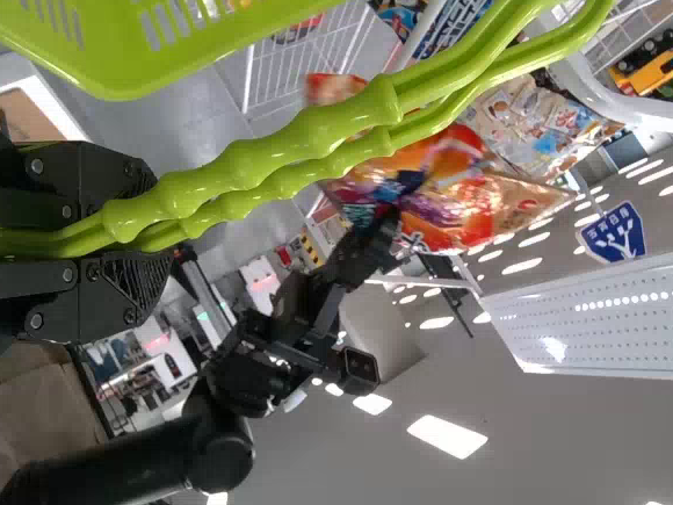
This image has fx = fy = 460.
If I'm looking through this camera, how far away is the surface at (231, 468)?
approximately 48.7cm
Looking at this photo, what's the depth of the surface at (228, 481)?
approximately 49.0cm
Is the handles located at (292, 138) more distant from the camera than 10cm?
yep
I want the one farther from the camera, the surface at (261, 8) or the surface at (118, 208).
the surface at (261, 8)
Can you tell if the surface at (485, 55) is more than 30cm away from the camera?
nope
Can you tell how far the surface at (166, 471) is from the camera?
approximately 47.2cm
